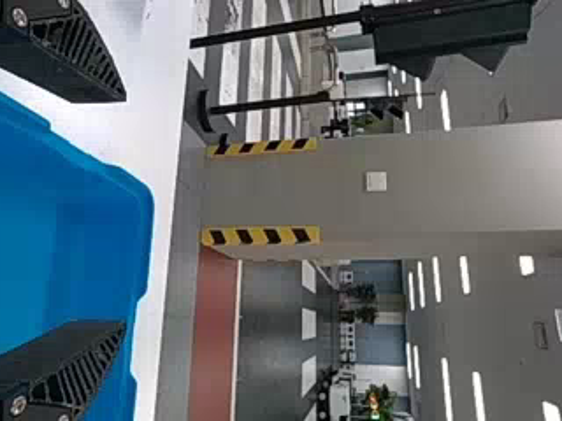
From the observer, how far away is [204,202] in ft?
8.458

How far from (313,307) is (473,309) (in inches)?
113.31

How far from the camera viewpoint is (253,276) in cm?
367.9

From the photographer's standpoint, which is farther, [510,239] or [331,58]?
[331,58]

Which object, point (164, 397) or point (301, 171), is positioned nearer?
point (164, 397)

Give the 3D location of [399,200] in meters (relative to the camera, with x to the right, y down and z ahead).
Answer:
(0.704, -0.058, 2.308)

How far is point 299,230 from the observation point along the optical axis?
2.387 meters

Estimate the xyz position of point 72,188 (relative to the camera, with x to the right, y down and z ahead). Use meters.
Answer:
(-0.205, -0.022, 0.365)

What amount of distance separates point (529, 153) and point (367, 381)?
23.940 feet

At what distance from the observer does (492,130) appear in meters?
2.327

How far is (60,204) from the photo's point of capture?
15.17 inches

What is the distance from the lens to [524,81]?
3.713m

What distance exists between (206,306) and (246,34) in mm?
1760

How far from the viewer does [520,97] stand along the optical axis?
3779mm

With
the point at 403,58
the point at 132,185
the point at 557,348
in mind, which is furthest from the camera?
the point at 557,348

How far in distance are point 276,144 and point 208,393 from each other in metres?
1.773

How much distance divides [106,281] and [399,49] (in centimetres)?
189.8

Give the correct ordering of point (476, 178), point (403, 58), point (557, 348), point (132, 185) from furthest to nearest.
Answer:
point (557, 348) → point (476, 178) → point (403, 58) → point (132, 185)

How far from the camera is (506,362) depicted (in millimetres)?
3915

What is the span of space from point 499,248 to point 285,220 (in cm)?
139.2

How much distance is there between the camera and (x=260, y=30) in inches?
76.82

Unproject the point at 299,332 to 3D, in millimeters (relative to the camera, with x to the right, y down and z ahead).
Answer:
(268, 1837, 5748)

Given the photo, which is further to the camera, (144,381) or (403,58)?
(403,58)
